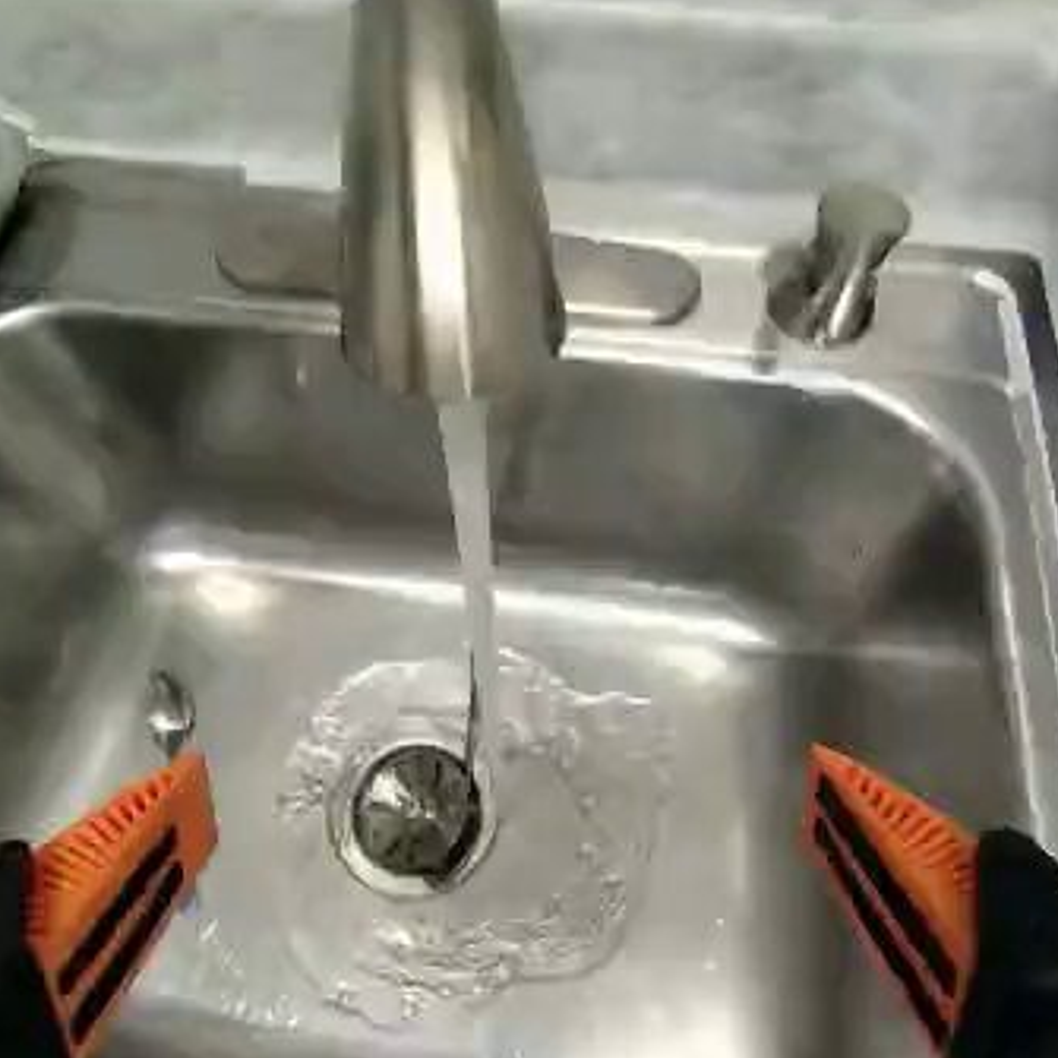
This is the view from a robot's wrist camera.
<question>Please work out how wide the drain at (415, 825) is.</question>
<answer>100 millimeters.</answer>
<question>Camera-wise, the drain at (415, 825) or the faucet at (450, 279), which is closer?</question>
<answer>The faucet.</answer>
